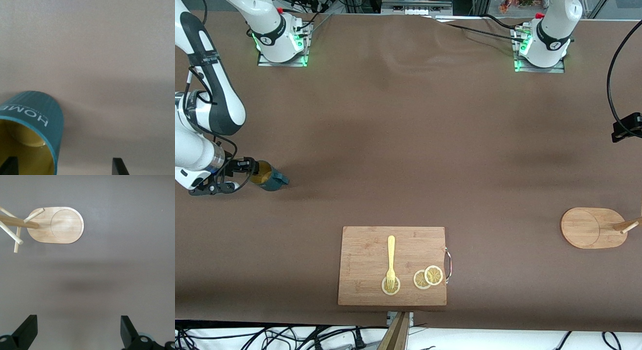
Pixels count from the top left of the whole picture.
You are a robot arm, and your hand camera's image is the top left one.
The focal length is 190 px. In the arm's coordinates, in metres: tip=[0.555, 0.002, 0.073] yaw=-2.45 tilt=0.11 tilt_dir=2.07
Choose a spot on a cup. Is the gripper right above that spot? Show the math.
Cup: at (4, 146)
Going straight down, the gripper lands at: (71, 129)
Error right in the picture ≈ -0.078 m
Error up in the picture ≈ -0.011 m
Picture right, in the arm's axes = (cos(yaw), sin(yaw)) = (cos(-2.45), sin(-2.45)) = (-0.770, -0.638)
Picture up, in the arm's axes = (-sin(yaw), cos(yaw)) = (0.638, -0.770)
Move = error right × picture right + error up × picture up = -0.078 × (-0.770, -0.638) + (-0.011) × (0.638, -0.770) = (0.053, 0.058) m
New position = tip + move = (0.555, 0.002) + (0.053, 0.058) = (0.608, 0.060) m
Distance to move = √(0.053² + 0.058²) = 0.079 m
Lined up (within 0.02 m)? 0.079 ≥ 0.02, so no
